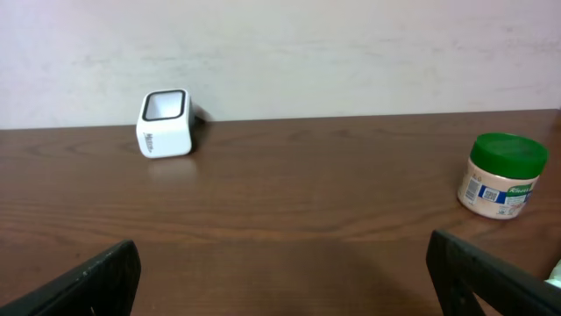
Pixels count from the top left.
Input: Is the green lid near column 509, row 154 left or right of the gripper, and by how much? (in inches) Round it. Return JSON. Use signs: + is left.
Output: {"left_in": -10}
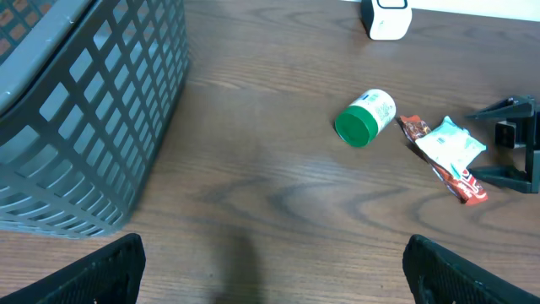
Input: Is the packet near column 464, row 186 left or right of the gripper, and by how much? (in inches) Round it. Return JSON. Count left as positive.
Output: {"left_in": -12}
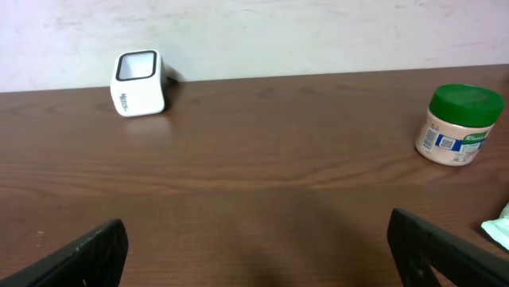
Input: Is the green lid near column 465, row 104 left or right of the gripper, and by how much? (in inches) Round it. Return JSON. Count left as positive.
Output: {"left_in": -9}
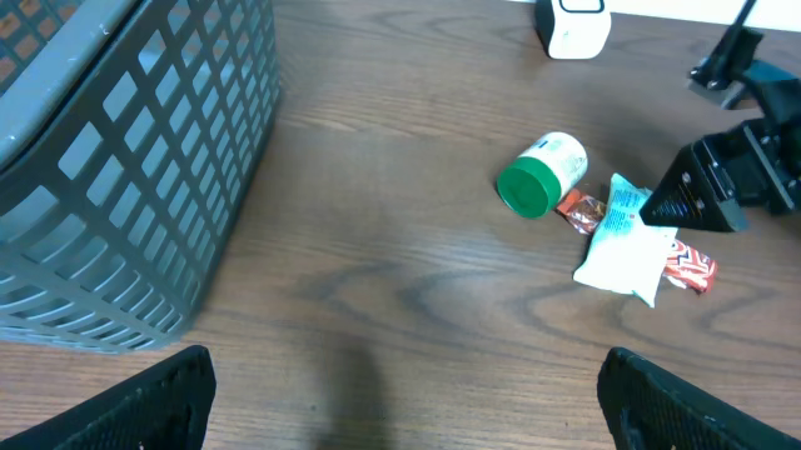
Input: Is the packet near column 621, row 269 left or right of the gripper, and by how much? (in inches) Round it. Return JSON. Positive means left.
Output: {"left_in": -9}
